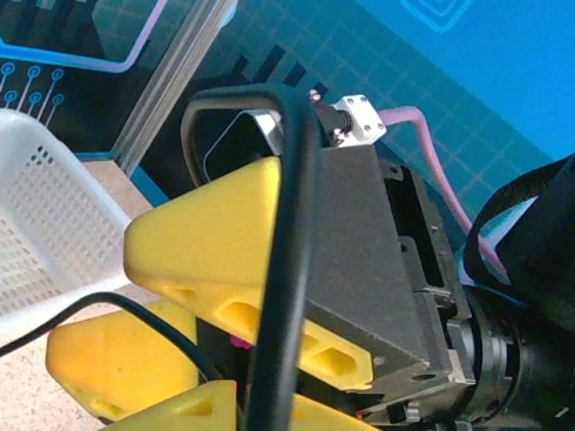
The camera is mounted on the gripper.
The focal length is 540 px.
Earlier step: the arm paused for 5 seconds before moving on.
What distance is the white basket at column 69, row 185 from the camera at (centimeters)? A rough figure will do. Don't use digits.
Fifty-eight centimetres
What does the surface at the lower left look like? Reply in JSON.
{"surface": "speckled beige"}
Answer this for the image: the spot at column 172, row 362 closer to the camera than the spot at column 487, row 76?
Yes
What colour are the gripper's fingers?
Yellow
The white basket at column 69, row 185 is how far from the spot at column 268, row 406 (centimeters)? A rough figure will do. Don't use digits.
Fifty-eight centimetres
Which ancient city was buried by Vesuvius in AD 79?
Pompeii was buried when Vesuvius erupted in AD 79.
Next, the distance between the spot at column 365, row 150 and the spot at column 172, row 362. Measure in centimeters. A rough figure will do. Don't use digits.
Eleven centimetres
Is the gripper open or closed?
It looks closed, but partly hidden
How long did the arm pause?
5 seconds
